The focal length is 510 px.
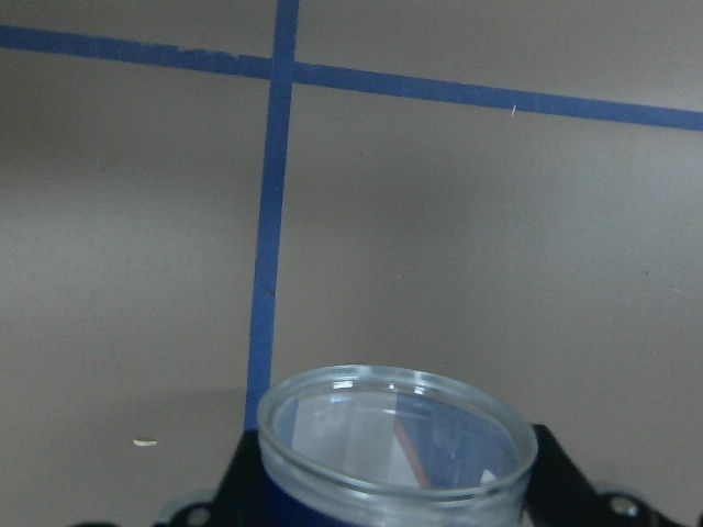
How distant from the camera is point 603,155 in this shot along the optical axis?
25.0cm

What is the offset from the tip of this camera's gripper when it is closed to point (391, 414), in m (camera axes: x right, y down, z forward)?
(0.003, 0.003, 0.046)

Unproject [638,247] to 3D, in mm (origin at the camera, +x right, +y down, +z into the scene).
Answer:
(141, -9, 251)

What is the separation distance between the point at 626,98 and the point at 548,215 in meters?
0.07

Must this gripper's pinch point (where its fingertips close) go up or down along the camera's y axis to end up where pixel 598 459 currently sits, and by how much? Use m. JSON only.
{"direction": "down", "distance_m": 0.035}

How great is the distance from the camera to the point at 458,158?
239mm

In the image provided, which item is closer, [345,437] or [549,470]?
[549,470]

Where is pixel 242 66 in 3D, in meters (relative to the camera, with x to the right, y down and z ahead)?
(-0.049, -0.089, 0.227)

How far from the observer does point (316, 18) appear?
23.3cm

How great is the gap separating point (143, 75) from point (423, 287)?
0.507ft

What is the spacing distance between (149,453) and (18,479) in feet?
0.17

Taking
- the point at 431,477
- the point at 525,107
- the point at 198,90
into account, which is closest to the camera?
the point at 431,477

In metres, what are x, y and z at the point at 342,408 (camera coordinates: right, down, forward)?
(-0.004, 0.058, 0.206)

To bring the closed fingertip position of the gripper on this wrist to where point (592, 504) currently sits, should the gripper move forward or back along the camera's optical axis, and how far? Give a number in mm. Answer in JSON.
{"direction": "back", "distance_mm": 52}

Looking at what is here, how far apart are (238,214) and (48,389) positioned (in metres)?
0.11

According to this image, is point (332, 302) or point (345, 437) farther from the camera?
point (332, 302)

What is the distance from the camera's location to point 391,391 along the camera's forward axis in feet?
0.69

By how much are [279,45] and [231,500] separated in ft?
0.63

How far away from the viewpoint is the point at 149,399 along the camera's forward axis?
215mm

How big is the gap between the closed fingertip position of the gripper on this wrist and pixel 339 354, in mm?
72

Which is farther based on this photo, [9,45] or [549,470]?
[9,45]

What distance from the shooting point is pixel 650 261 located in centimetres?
25.2

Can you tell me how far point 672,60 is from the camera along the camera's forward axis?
0.26m

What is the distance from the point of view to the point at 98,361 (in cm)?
21.3

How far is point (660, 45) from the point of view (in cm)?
25.8

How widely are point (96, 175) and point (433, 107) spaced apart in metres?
0.15

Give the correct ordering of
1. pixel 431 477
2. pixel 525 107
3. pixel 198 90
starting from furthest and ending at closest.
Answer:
pixel 525 107, pixel 198 90, pixel 431 477
